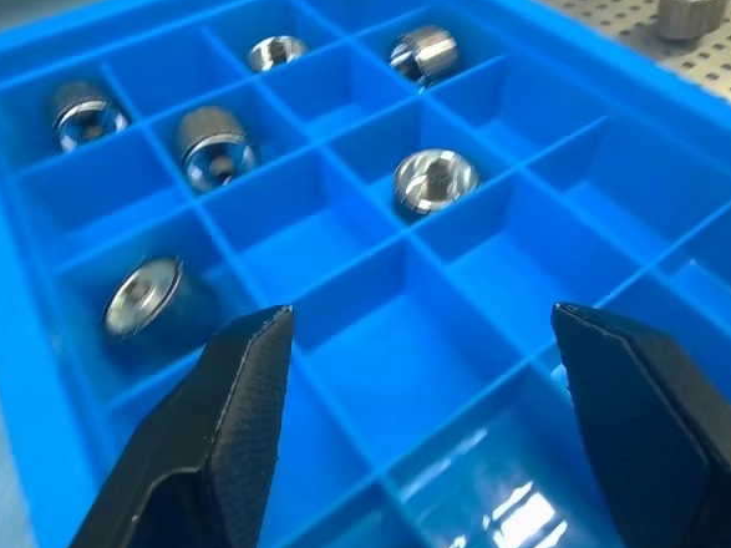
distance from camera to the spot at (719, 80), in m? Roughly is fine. 0.27 m.
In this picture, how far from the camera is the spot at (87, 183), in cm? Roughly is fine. 20 cm.
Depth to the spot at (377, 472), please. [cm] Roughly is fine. 12 cm.
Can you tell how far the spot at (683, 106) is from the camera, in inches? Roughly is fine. 6 in.
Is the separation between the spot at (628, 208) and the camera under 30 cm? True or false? True.
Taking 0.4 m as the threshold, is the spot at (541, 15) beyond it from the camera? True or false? False.
